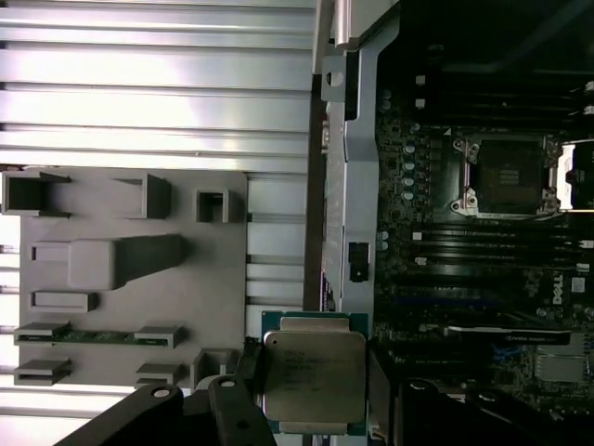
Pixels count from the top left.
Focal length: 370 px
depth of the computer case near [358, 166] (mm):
181
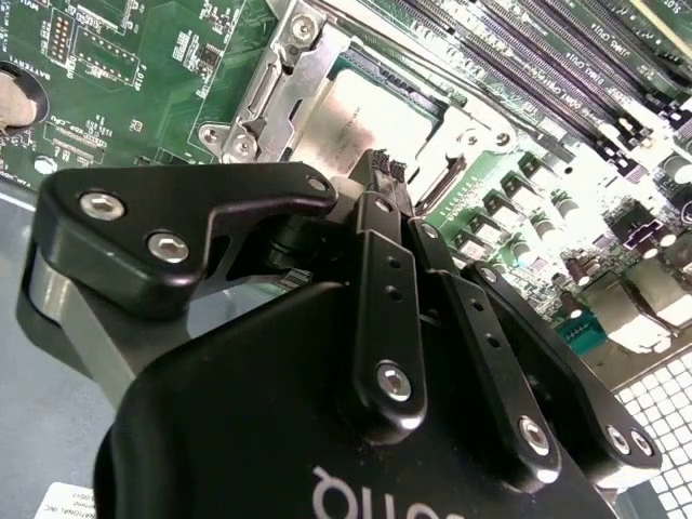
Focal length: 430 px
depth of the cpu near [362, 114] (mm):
148
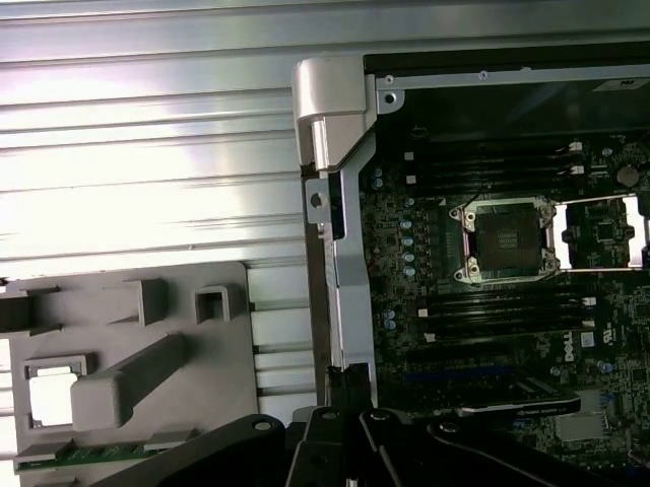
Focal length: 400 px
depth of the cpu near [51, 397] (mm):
347
